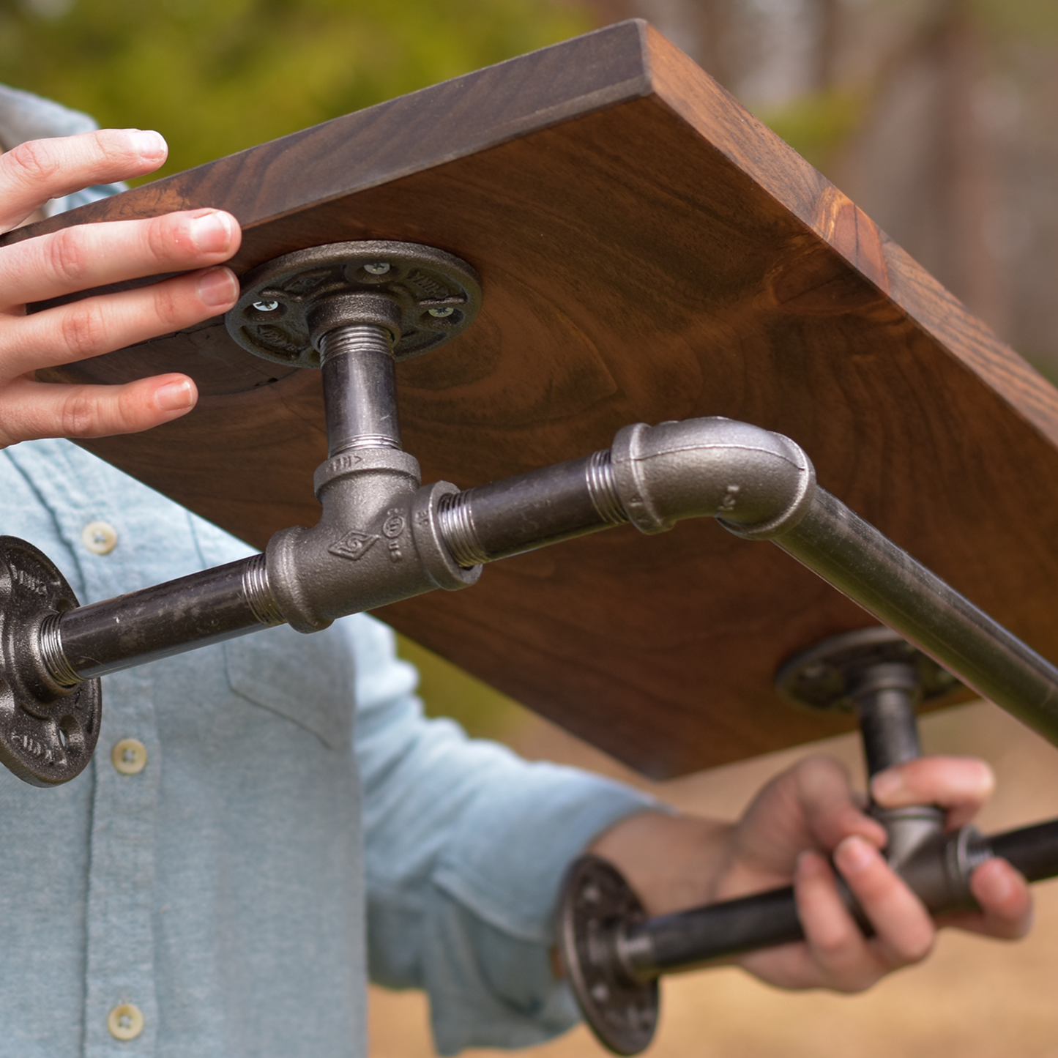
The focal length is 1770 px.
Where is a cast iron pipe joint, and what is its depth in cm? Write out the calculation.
Position in the image: (363, 542)
Endpoints: (278, 605), (447, 482)
Apparent size = √((447 − 278)² + (605 − 482)²) = 209 px
Real size ≈ 5.9 cm
Depth = focal length × real size / apparent size = 1770 × 5.9 / 209 = 50.0 cm
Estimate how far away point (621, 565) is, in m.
0.691
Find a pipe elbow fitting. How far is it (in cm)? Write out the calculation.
Position in the image: (712, 476)
Endpoints: (613, 466), (813, 487)
Apparent size = √((813 − 613)² + (487 − 466)²) = 201 px
Real size ≈ 5.4 cm
Depth = focal length × real size / apparent size = 1770 × 5.4 / 201 = 47.6 cm
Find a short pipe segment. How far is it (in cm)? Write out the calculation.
Position in the image: (159, 622)
Endpoints: (42, 656), (269, 591)
Apparent size = √((269 − 42)² + (656 − 591)²) = 236 px
Real size ≈ 6.9 cm
Depth = focal length × real size / apparent size = 1770 × 6.9 / 236 = 51.8 cm
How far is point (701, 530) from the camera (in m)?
0.660
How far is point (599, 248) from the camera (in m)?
0.492
